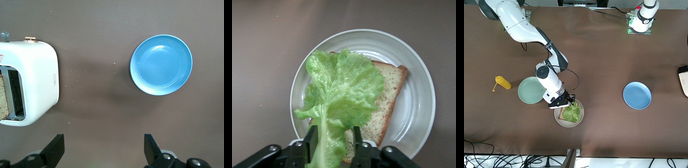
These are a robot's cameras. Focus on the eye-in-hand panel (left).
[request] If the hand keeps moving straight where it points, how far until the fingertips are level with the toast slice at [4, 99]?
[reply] Roughly 7.1 in
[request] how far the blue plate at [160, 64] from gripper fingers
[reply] Roughly 14.2 in
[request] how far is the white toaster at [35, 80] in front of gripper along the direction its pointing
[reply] Roughly 7.3 in
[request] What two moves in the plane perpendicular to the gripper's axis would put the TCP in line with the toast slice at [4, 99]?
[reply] Left by 10.6 in, up by 0.4 in
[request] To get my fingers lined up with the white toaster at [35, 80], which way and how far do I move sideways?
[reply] Left by 7.4 in
